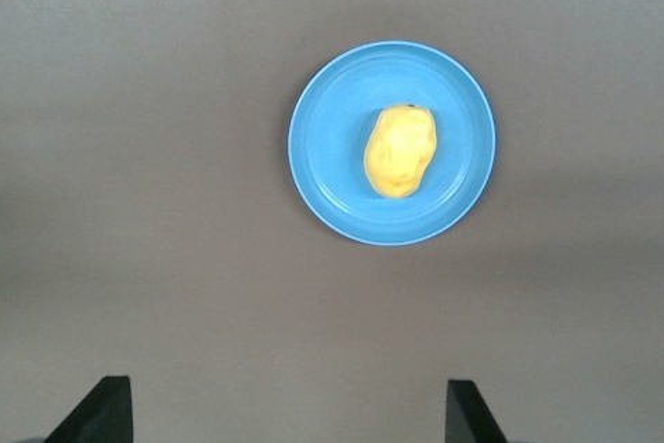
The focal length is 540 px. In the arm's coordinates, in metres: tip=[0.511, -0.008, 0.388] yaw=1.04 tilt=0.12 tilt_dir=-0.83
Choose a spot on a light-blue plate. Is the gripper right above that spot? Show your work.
Light-blue plate: at (327, 151)
Going straight down, the gripper lands at: (328, 168)
Offset right in the picture ≈ -0.001 m
Offset up in the picture ≈ 0.017 m
Picture right, in the arm's axes = (cos(yaw), sin(yaw)) = (cos(1.04), sin(1.04)) = (0.506, 0.862)
Picture up, in the arm's axes = (-sin(yaw), cos(yaw)) = (-0.862, 0.506)
Move = offset right × picture right + offset up × picture up = -0.001 × (0.506, 0.862) + 0.017 × (-0.862, 0.506) = (-0.015, 0.008) m
Goal = tip + move = (0.511, -0.008) + (-0.015, 0.008) = (0.496, 0.000) m
Length of the move = √((-0.015)² + 0.008²) = 0.017 m
Lined up (within 0.02 m)? 0.017 < 0.02, so yes
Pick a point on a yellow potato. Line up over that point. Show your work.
Yellow potato: at (400, 151)
Going straight down, the gripper lands at: (328, 168)
Offset right in the picture ≈ 0.067 m
Offset up in the picture ≈ 0.023 m
Picture right, in the arm's axes = (cos(yaw), sin(yaw)) = (cos(1.04), sin(1.04)) = (0.506, 0.862)
Picture up, in the arm's axes = (-sin(yaw), cos(yaw)) = (-0.862, 0.506)
Move = offset right × picture right + offset up × picture up = 0.067 × (0.506, 0.862) + 0.023 × (-0.862, 0.506) = (0.014, 0.069) m
Goal = tip + move = (0.511, -0.008) + (0.014, 0.069) = (0.525, 0.061) m
Length of the move = √(0.014² + 0.069²) = 0.070 m
Lined up to begin with (within 0.02 m)? 0.070 ≥ 0.02, so no
